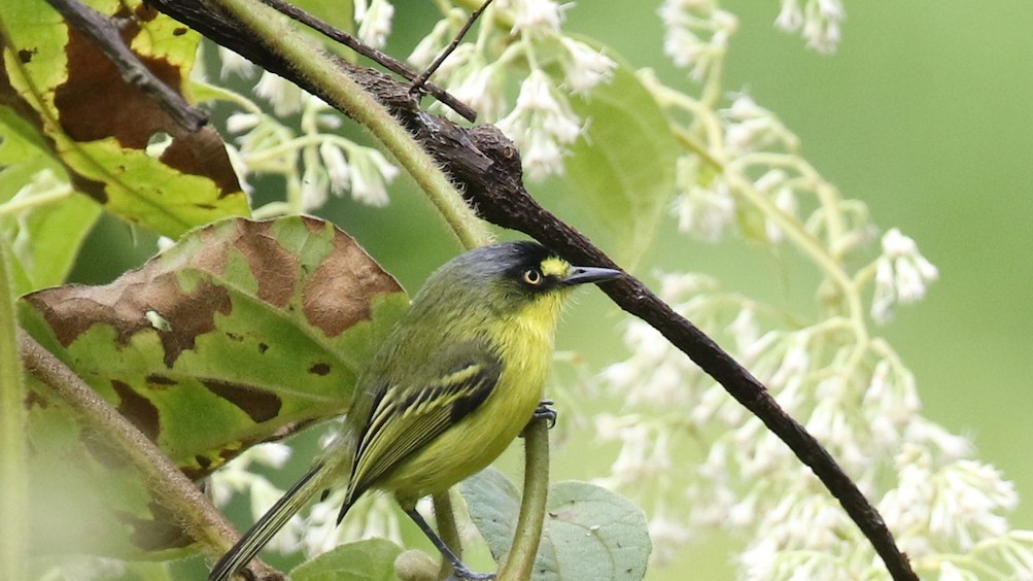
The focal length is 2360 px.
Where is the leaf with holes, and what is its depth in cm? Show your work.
Pixel: (208, 353)
Endpoints: (33, 446), (375, 264)
Size in the image = √((375 - 33)² + (446 - 264)²) = 387 px
Actual size ≈ 6.5 cm
Depth = focal length · actual size / size in the image = 2360 · 6.5 / 387 = 39.6 cm
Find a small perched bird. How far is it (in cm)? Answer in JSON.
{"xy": [440, 389], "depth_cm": 48.0}
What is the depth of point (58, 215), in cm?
49.1
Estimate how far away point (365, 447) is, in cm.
46.4
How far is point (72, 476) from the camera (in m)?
0.40
